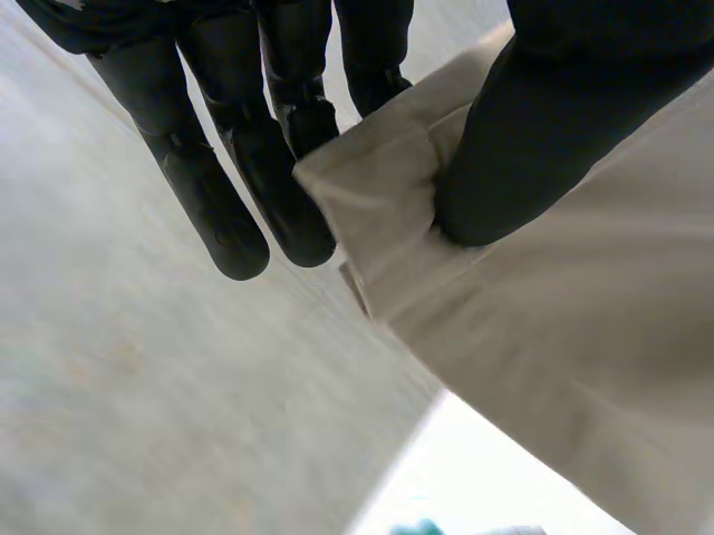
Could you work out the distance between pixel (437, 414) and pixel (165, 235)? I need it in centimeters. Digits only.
49.3
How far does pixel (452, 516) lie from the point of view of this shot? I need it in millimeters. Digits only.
470
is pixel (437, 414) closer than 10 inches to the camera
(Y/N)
N
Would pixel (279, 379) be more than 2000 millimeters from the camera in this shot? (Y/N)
N
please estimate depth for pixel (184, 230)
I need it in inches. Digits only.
25.7
